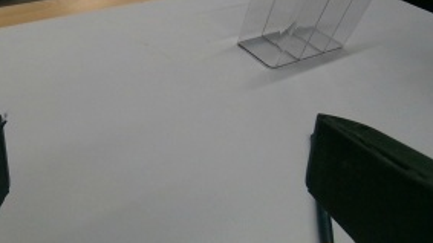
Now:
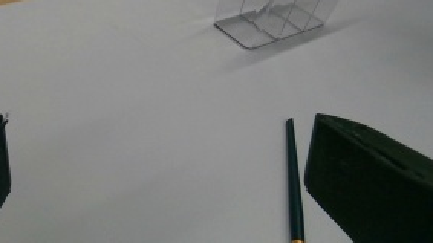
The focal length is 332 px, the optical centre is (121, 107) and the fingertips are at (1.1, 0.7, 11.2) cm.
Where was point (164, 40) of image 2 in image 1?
[191, 57]
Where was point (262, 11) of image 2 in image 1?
[285, 33]
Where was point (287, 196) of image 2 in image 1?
[315, 205]
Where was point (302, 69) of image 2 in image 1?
[322, 88]
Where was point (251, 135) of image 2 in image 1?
[275, 148]
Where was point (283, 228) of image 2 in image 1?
[312, 234]
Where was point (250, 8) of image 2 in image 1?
[272, 30]
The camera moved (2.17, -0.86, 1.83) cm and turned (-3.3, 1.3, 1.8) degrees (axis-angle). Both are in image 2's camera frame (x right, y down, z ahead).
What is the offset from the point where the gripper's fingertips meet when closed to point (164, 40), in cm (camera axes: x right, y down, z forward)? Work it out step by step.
Match in image 1: (191, 57)
Lens distortion: small
Without the rotation = (191, 57) rotated by (3.3, -1.3, -1.8) degrees = (182, 35)
Shift in x = 182 - 164 = 18 px
Pixels from centre = 182 - 121 = 61 px
Depth = (focal length * move right - pixels from centre * move ahead) / shift = (332 * 2.17 - 61 * 1.83) / 18 = (720.44 - 111.63) / 18 = 608.81 / 18 = 33.8 cm
Right of the camera = (x - centre x) * depth / focal length = (164 - 121) * 33.8 / 332 = 4.4 cm
Down from the camera = (y - centre y) * depth / focal length = (40 - 107) * 33.8 / 332 = -6.8 cm
From the fingertips = (right, down, depth) - fingertips = (4.4, -6.8, 33.8) - (1.1, 0.7, 11.2) = (3.3, -7.5, 22.6) cm
Between the fingers? no
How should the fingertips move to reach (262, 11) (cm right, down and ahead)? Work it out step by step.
Match in image 1: (285, 33)
Lens distortion: small, but there's too little parallax to triangulate reliably
Depth by eye ≈ 30.5 cm
Right of the camera ≈ 13.1 cm
Down from the camera ≈ -8.9 cm
From the fingertips = (right, down, depth) - fingertips = (13.1, -8.9, 30.5) - (1.1, 0.7, 11.2) = (12.0, -9.6, 19.3) cm
Between the fingers? no
